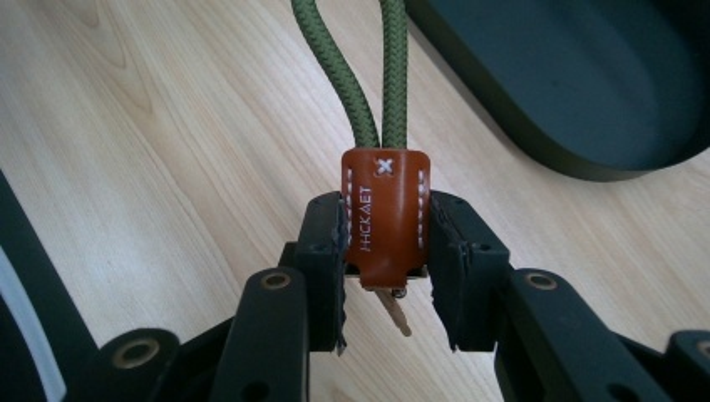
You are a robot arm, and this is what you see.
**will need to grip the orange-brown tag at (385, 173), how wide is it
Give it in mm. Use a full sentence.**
The physical width of the orange-brown tag at (385, 173) comes out to 21 mm.

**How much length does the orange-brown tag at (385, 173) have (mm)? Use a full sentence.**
In the real world, the longest dimension of the orange-brown tag at (385, 173) is about 36 mm.

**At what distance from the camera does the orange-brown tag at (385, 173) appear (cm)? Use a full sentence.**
Looking through the camera, the orange-brown tag at (385, 173) is about 9.3 cm away.

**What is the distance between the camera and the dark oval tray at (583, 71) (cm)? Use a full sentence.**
Measured from the camera, the dark oval tray at (583, 71) is 24.8 cm away.

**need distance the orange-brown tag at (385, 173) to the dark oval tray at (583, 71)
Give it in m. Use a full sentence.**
The segment joining the orange-brown tag at (385, 173) and the dark oval tray at (583, 71) has a length of 0.230 m.

